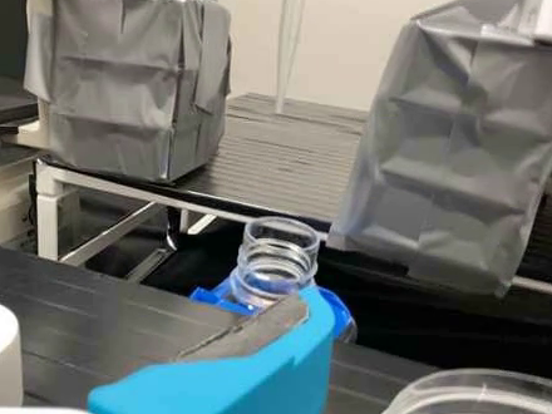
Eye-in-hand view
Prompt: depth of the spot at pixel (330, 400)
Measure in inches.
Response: Roughly 7.0 inches

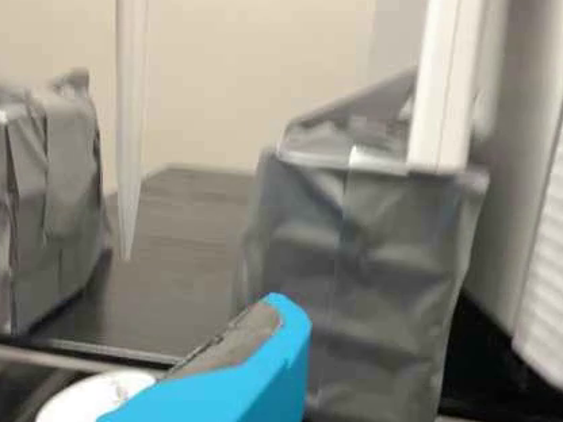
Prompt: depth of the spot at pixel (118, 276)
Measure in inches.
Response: Roughly 15.7 inches

